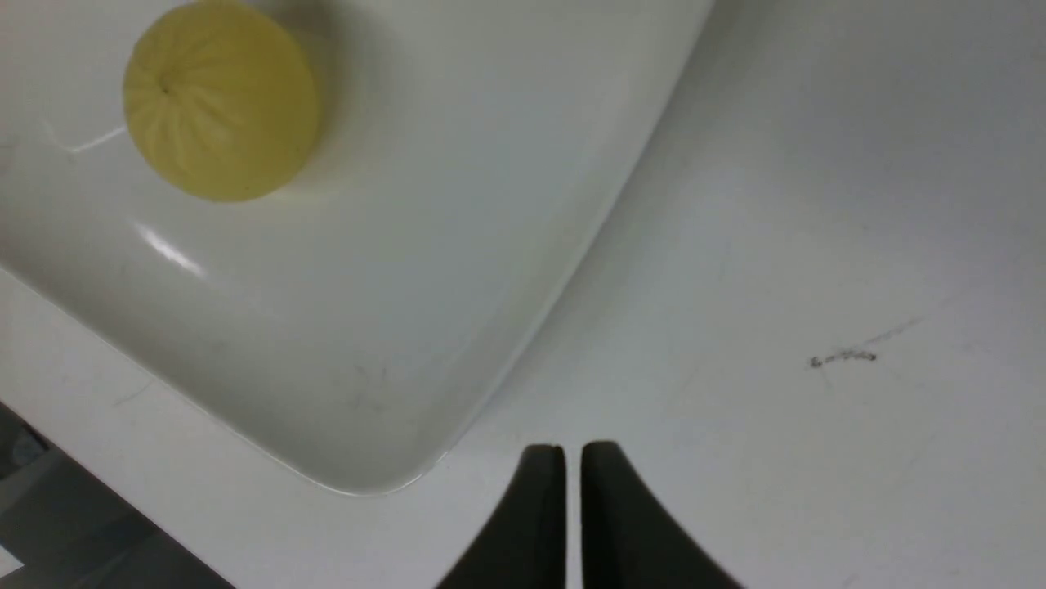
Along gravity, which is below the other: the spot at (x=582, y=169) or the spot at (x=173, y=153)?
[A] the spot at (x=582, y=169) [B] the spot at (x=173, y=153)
A
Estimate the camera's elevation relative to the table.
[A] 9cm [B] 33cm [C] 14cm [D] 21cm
D
